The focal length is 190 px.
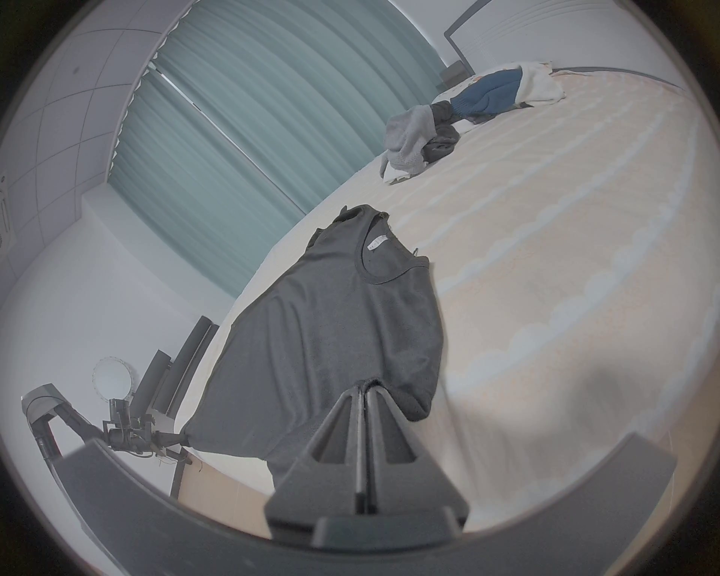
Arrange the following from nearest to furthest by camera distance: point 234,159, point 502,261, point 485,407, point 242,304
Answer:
point 485,407
point 502,261
point 242,304
point 234,159

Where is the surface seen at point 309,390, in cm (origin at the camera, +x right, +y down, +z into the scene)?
(-4.7, 9.7, 16.7)

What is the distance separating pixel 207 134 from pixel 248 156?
18.76 inches

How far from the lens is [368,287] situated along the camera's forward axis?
0.209m

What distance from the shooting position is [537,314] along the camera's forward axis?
3.57 inches

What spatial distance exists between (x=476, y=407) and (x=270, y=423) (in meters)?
0.199

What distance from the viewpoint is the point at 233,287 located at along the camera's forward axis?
2285 mm

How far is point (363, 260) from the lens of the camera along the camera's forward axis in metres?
0.271

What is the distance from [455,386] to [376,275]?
0.455 ft

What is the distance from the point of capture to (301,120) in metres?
1.159

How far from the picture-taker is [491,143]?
0.842ft

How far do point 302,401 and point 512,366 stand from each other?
172 millimetres

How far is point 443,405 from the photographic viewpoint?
9.9 centimetres

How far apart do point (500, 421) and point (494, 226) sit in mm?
160

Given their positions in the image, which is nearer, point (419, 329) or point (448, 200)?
point (419, 329)

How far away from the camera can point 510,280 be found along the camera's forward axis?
0.117m

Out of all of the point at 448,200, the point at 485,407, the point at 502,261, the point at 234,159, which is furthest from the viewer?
the point at 234,159

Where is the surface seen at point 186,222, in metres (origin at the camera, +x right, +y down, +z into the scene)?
(-1.889, -0.716, 1.613)

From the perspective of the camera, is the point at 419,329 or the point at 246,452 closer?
the point at 419,329

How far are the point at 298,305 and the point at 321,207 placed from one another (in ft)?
2.950

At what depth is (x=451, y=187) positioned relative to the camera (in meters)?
0.250

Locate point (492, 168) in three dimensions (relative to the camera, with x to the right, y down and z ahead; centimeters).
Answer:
(18.6, -16.7, 21.0)

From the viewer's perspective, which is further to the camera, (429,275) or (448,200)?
(448,200)
